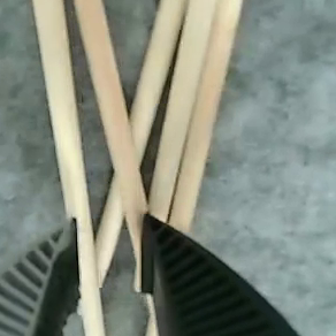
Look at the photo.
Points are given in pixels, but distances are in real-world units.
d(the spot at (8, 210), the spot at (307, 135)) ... 85 millimeters
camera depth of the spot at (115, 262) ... 159 millimeters
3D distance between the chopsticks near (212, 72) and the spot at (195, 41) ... 9 millimeters
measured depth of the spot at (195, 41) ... 115 millimeters
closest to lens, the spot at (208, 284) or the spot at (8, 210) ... the spot at (208, 284)
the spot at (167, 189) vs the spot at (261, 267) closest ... the spot at (167, 189)
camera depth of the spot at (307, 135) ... 140 millimeters
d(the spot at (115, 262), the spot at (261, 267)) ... 47 millimeters
